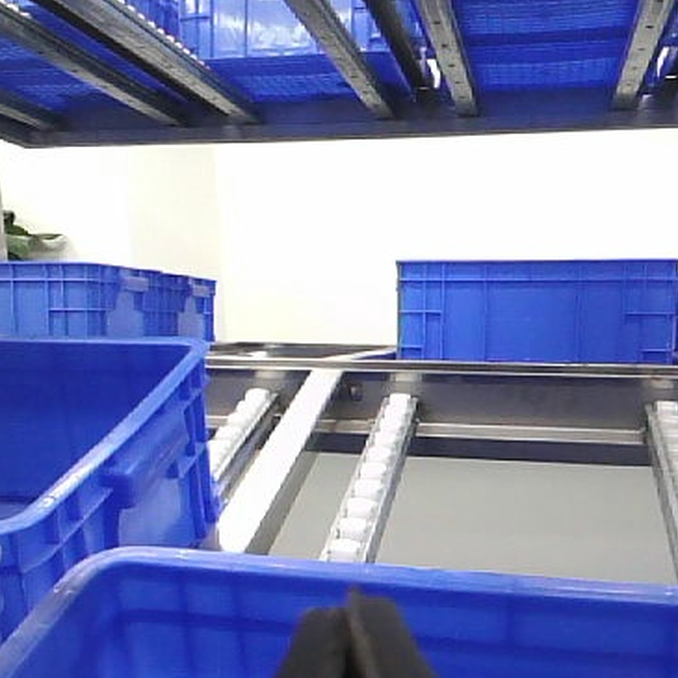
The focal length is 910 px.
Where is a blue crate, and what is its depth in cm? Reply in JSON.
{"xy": [569, 312], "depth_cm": 144.2}
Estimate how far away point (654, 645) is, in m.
0.417
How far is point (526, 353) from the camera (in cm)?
147.1
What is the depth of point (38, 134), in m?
2.184
